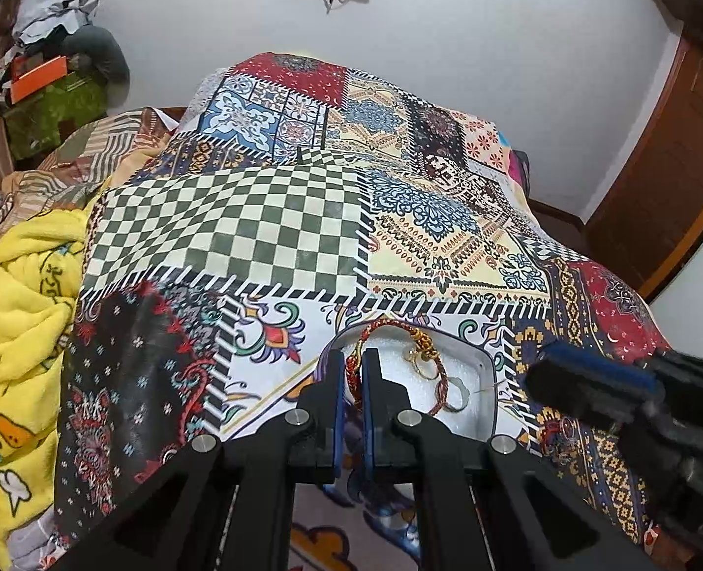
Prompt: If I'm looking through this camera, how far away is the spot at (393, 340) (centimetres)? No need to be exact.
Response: 16 centimetres

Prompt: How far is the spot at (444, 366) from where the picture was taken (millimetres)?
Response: 164 millimetres

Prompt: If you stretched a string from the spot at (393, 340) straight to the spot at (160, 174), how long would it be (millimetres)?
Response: 366 millimetres

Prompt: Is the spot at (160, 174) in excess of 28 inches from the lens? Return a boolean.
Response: False

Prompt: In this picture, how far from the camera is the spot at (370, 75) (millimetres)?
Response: 610 millimetres

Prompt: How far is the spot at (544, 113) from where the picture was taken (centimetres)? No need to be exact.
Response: 121 centimetres

